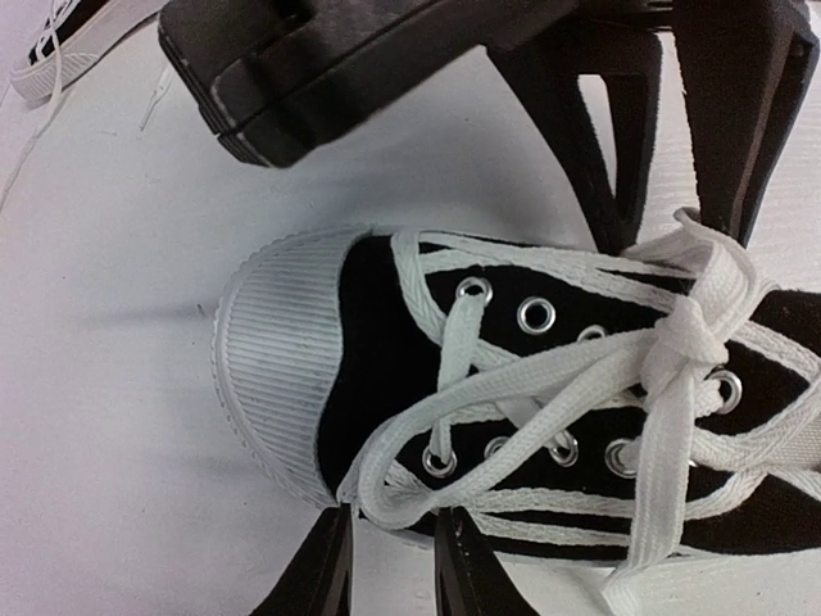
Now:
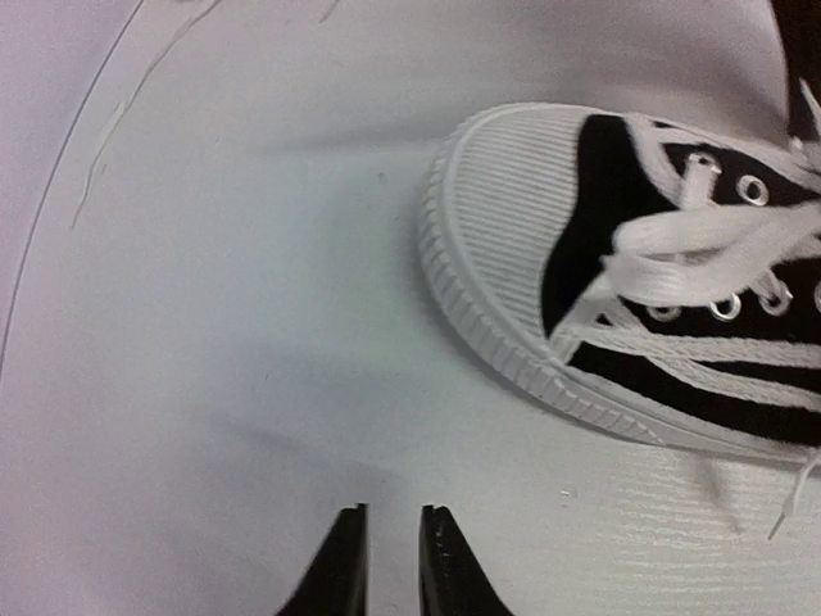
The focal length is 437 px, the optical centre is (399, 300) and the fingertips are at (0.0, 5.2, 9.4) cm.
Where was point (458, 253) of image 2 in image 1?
[242, 420]
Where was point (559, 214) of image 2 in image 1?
[326, 373]
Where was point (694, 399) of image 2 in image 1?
[493, 542]
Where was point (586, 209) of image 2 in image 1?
[354, 362]
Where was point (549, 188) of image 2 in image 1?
[314, 344]
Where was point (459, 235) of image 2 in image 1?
[239, 403]
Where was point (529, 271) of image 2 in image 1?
[303, 438]
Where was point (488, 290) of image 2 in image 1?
[271, 456]
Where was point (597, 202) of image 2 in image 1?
[364, 351]
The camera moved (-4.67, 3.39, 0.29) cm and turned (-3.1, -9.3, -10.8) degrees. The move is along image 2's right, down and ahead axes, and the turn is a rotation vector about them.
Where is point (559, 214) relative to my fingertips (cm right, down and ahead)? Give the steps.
In image 1: (326, 373)
Lens distortion: small
With the camera's turn undone = (326, 373) rotated by (3.1, 9.3, 10.8) degrees = (388, 340)
Shift in x = 388 - 559 = -171 px
Pixels from centre = 388 - 399 = -11 px
Depth = (focal length * move right - pixels from centre * move ahead) / shift = (437 * (-4.67) - (-11) * 0.29) / (-171) = (-2040.79 - (-3.19)) / (-171) = -2037.6 / (-171) = 11.9 cm
Right of the camera ≈ 4.6 cm
Down from the camera ≈ -2.5 cm
Offset = (right, down, depth) - fingertips = (4.6, -2.5, 11.9) - (0.0, 5.2, 9.4) = (4.6, -7.7, 2.5) cm
Is that point where the fingertips would close? no
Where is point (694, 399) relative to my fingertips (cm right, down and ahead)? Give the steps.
In image 1: (493, 542)
Lens distortion: too large to triangulate
Depth ≈ 9.0 cm
Right of the camera ≈ 7.4 cm
Down from the camera ≈ 2.5 cm
Offset = (right, down, depth) - fingertips = (7.4, 2.5, 9.0) - (0.0, 5.2, 9.4) = (7.4, -2.7, -0.4) cm
Is that point where the fingertips would close? no
